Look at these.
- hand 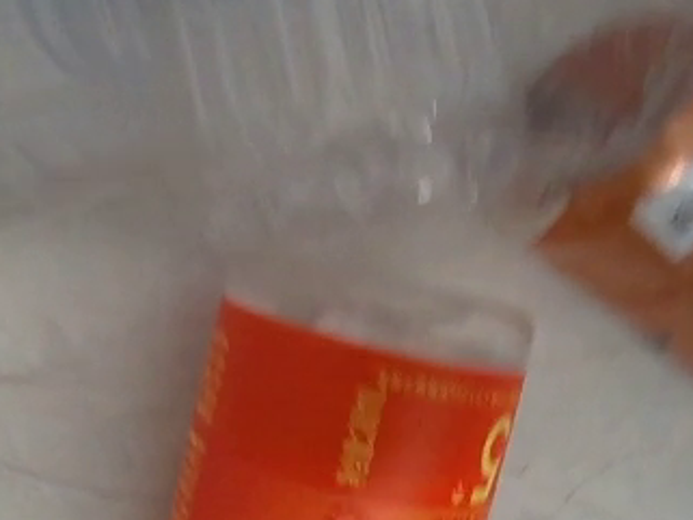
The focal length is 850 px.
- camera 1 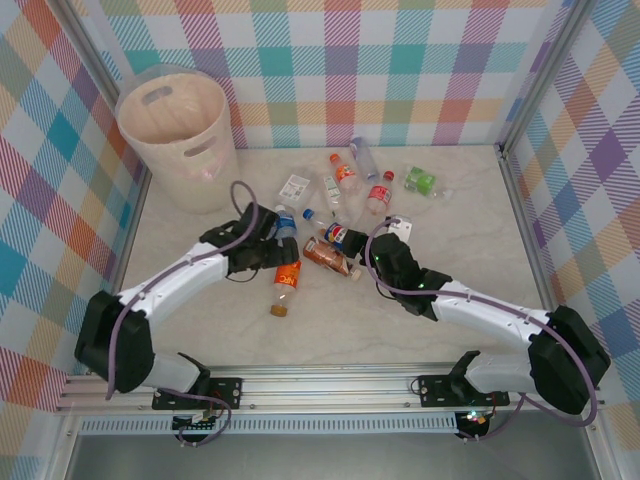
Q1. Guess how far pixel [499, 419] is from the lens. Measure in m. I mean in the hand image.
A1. 0.146

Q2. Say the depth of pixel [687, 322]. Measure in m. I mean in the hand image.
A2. 0.176

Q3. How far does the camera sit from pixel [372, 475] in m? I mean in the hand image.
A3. 0.134

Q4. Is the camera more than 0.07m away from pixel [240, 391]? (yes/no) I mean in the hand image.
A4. yes

